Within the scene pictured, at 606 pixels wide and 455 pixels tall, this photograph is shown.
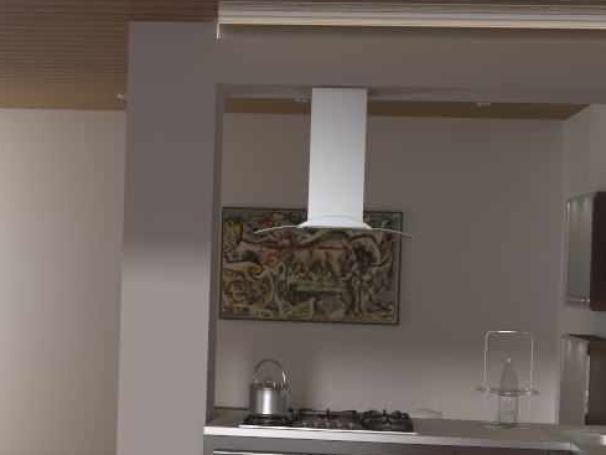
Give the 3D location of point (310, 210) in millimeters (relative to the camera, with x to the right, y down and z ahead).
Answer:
(32, -77, 4979)

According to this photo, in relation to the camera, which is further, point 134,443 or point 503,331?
point 503,331

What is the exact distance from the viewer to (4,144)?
7905 mm

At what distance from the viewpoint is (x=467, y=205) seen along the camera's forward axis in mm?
7828

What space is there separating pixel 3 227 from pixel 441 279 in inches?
125

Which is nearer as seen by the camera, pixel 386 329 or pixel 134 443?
pixel 134 443

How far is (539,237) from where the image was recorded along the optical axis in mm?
7812

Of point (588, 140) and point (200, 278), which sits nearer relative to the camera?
point (200, 278)

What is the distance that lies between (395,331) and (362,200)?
9.79 ft

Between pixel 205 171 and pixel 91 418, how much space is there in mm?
3508

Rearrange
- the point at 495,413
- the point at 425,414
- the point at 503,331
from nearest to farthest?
the point at 503,331
the point at 425,414
the point at 495,413

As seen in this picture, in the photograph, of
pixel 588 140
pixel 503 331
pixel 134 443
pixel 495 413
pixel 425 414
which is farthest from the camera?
pixel 495 413

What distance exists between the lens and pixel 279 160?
7863 mm

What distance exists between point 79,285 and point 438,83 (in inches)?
150

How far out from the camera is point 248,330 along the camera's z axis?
783 centimetres

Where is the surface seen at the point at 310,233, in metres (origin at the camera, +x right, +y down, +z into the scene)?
(0.05, 0.05, 7.83)

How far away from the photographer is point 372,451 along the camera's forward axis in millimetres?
4786

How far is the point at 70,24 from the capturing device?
5035mm

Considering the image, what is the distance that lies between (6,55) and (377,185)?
298 centimetres

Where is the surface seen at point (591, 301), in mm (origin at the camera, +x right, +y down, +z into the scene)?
(1441, 376, 5590)

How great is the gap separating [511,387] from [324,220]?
1.18 meters

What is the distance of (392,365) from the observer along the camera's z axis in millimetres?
7797

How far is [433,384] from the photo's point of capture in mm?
7789
